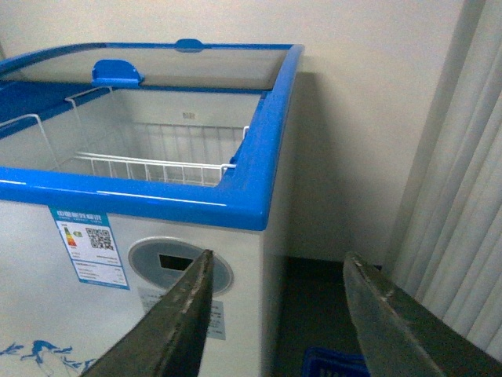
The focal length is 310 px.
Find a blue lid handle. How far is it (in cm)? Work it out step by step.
Position in the image: (110, 72)
Opposite edges: (117, 86), (118, 59)
Apparent size = √((118 − 117)² + (86 − 59)²) = 27 px
Real size ≈ 4.1 cm
Depth = focal length × real size ÷ apparent size = 310 × 4.1 ÷ 27 = 47.1 cm
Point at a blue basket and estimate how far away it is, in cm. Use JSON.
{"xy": [321, 361], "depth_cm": 73.5}
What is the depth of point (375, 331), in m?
0.078
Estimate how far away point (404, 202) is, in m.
0.959
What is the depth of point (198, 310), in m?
0.076
